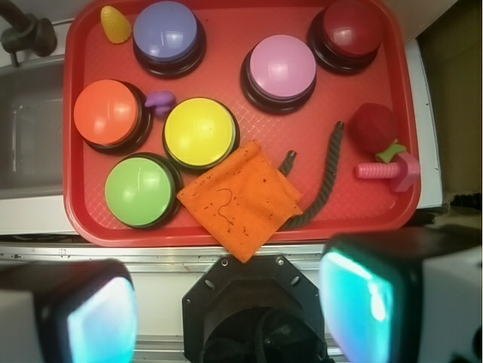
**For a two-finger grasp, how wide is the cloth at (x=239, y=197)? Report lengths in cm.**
10.2 centimetres

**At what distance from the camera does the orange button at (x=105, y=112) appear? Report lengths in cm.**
25.1 centimetres

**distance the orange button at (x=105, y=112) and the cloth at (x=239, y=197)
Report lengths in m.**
0.165 metres

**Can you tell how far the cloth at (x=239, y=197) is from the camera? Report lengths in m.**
0.269 metres

